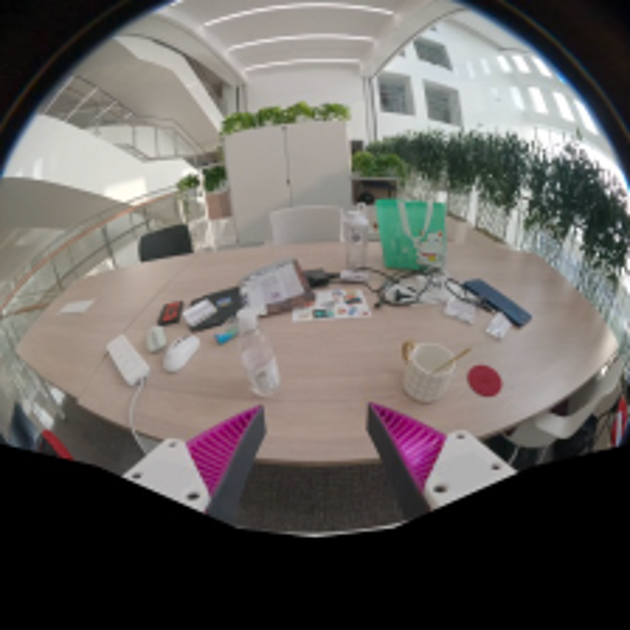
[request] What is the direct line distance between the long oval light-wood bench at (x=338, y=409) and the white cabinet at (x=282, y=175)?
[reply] 294.6 cm
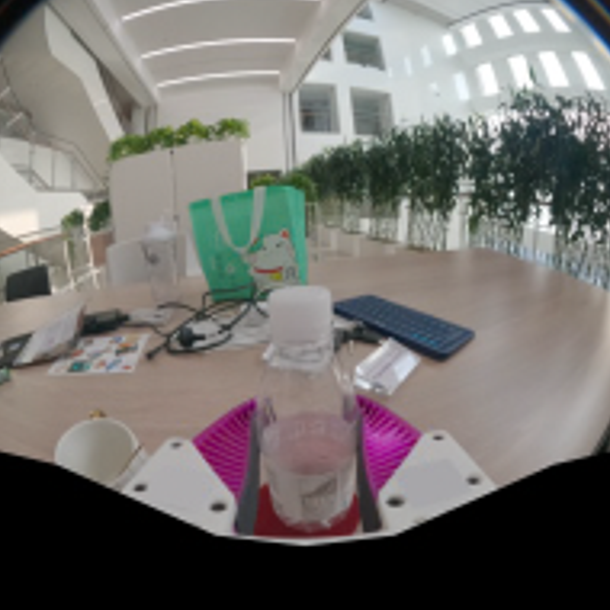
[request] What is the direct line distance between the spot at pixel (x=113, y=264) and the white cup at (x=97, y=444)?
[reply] 103.4 cm
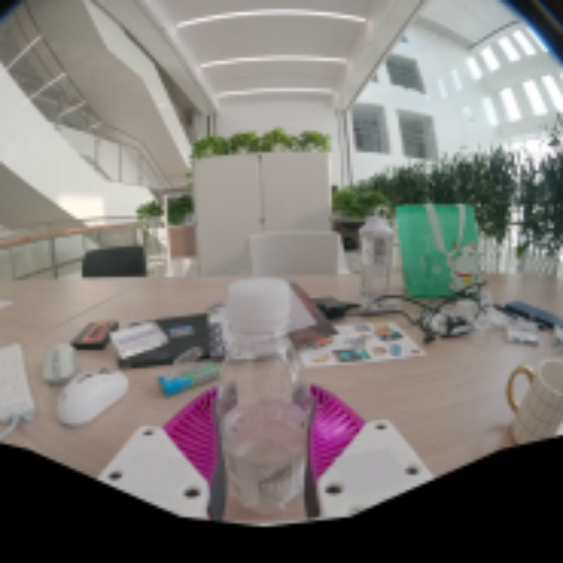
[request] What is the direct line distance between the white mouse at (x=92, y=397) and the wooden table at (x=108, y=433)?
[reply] 5.6 cm
